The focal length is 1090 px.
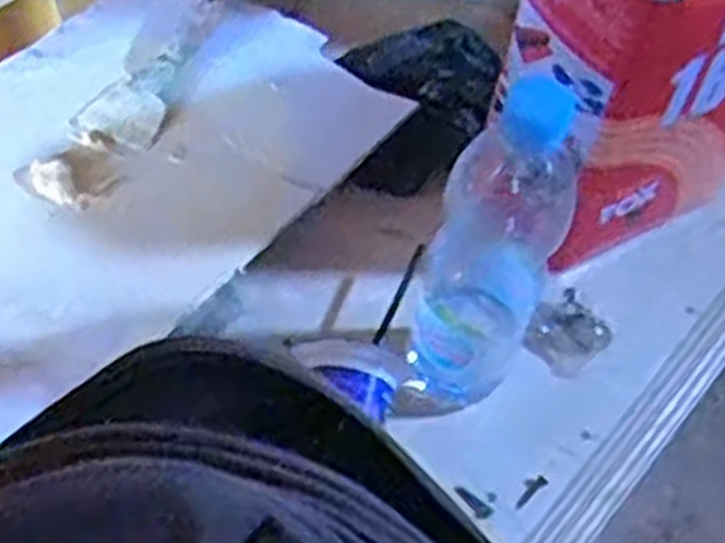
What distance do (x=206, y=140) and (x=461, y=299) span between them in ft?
0.770

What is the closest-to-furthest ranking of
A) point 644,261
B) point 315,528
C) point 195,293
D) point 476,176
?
point 315,528, point 476,176, point 195,293, point 644,261

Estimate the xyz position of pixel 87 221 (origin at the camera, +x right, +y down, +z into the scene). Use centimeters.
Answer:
(-18.6, -3.4, 73.1)

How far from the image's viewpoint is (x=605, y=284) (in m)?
0.739

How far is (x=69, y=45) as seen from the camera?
84.1 cm

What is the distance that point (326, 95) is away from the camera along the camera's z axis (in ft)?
2.623

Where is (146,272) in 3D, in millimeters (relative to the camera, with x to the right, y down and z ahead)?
(-141, 0, 704)

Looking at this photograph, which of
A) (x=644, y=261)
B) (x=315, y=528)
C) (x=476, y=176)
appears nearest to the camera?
(x=315, y=528)

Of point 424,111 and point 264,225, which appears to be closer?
point 264,225

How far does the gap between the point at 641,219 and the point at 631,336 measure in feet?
0.272

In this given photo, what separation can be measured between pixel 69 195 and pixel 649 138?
15.19 inches

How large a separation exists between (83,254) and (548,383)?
0.317 m

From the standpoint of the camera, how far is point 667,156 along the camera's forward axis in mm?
717

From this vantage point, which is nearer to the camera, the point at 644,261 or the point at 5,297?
the point at 5,297

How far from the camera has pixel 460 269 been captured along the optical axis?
2.070 ft

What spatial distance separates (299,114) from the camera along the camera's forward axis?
0.785 meters

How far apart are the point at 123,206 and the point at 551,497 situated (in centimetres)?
34.2

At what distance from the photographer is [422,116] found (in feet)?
2.716

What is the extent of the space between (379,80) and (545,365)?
0.266 m

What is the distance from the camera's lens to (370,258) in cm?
76.4

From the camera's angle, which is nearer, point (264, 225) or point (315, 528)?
point (315, 528)

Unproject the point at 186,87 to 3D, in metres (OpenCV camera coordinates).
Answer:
(-0.128, -0.134, 0.791)

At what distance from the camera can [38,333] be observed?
668 mm
